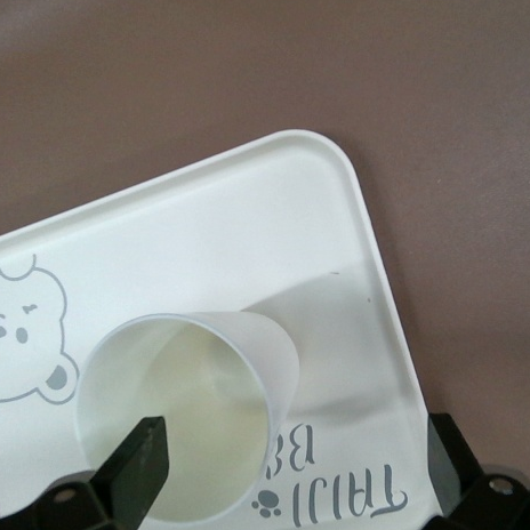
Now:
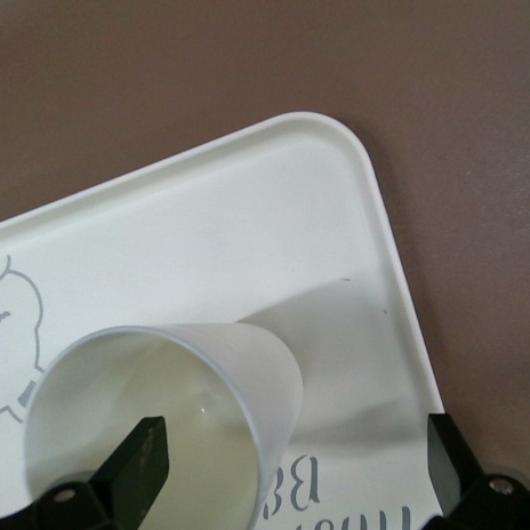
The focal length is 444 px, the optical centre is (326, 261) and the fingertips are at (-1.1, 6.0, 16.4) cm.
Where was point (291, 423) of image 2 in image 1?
[290, 397]
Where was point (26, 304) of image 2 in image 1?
[52, 297]
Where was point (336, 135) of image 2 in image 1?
[325, 149]
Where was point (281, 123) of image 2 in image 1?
[276, 140]
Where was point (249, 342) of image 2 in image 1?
[254, 327]
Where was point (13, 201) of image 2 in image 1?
[35, 206]
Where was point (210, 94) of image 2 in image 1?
[213, 112]
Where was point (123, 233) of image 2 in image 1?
[138, 235]
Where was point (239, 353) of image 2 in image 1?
[247, 337]
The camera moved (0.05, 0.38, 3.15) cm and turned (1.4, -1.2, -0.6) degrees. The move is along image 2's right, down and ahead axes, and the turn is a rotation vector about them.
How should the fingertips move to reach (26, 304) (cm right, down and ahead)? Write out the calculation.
Match in image 1: (52, 297)
Lens distortion: small
Corrected for the turn = (52, 297) rotated by (-1.4, 1.2, 0.6) degrees = (64, 305)
Parallax in x = 64 − 26 = 38 px
Pixels from centre = 64 − 326 = -262 px
Depth = (focal length × move right − pixels from centre × move ahead) ÷ parallax = (444 × 0.05 − (-262) × 3.15) ÷ 38 = (22.2 − (-825.3)) ÷ 38 = 847.5 ÷ 38 = 22.3 cm
Right of the camera = (x − centre x) × depth ÷ focal length = (26 − 326) × 22.3 ÷ 444 = -15.1 cm
Down from the camera = (y − centre y) × depth ÷ focal length = (304 − 261) × 22.3 ÷ 444 = 2.2 cm
From the fingertips = (right, down, depth) − fingertips = (-15.1, 2.2, 22.3) − (-1.1, 6.0, 16.4) = (-14.0, -3.8, 5.9) cm
Between the fingers? no
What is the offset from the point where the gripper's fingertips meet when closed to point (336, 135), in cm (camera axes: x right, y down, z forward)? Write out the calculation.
Match in image 1: (325, 149)
Lens distortion: small
Corrected for the turn = (325, 149) rotated by (-1.4, 1.2, 0.6) degrees = (335, 160)
Parallax in y = 160 − 135 = 25 px
Pixels from centre = 160 − 261 = -101 px
Depth = (focal length × move down − pixels from centre × move ahead) ÷ parallax = (444 × 0.38 − (-101) × 3.15) ÷ 25 = (168.72 − (-318.15)) ÷ 25 = 486.87 ÷ 25 = 19.5 cm
Right of the camera = (x − centre x) × depth ÷ focal length = (336 − 326) × 19.5 ÷ 444 = 0.4 cm
Down from the camera = (y − centre y) × depth ÷ focal length = (135 − 261) × 19.5 ÷ 444 = -5.5 cm
From the fingertips = (right, down, depth) − fingertips = (0.4, -5.5, 19.5) − (-1.1, 6.0, 16.4) = (1.5, -11.5, 3.1) cm
Between the fingers? no
